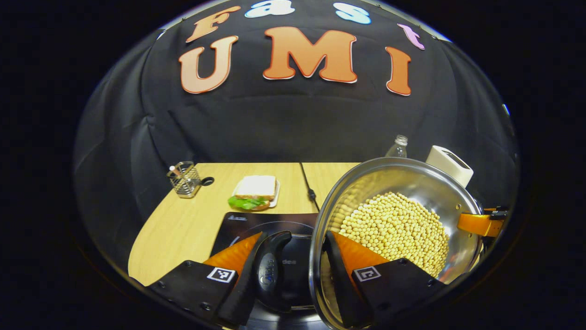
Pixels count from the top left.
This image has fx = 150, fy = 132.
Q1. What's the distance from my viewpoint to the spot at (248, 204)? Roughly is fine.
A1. Approx. 15 inches

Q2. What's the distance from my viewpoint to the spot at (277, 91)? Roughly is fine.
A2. Approx. 19 inches

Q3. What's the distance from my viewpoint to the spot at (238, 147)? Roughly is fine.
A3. Approx. 26 inches

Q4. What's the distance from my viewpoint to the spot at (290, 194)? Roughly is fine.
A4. Approx. 18 inches

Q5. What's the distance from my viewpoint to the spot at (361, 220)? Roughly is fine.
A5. Approx. 7 inches

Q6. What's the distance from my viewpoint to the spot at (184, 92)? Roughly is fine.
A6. Approx. 18 inches

